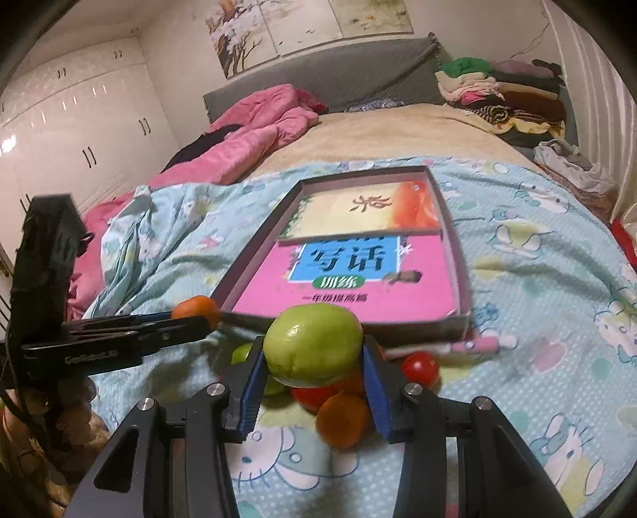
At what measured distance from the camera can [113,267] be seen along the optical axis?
31.6 centimetres

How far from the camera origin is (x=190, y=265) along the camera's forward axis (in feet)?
1.09

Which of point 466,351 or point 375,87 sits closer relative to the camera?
point 466,351

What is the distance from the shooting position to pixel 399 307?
7.51 inches

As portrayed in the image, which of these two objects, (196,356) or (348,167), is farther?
(348,167)

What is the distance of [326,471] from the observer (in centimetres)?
12.3

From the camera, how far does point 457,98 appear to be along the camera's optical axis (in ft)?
3.41

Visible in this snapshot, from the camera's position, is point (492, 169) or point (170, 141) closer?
point (492, 169)

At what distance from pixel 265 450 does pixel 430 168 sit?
47.4cm

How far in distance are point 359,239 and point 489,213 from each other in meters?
0.17

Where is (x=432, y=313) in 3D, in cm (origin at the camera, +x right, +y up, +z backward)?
(9.1, -2.7, -17.5)

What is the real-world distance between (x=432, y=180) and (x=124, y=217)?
56.5cm

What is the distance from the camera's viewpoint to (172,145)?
2.20m

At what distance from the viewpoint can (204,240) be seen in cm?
38.9

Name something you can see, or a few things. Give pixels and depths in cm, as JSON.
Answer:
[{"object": "bed", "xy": [398, 132], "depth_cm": 68.3}, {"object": "green apple", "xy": [314, 344], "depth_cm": 9.8}, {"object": "shallow tray", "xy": [247, 262], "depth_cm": 28.2}, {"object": "pink pen", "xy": [473, 344], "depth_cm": 13.4}]

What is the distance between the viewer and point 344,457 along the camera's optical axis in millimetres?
129

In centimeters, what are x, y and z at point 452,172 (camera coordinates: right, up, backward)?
(23.7, 18.6, -35.0)

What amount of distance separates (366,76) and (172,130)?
224.2 centimetres
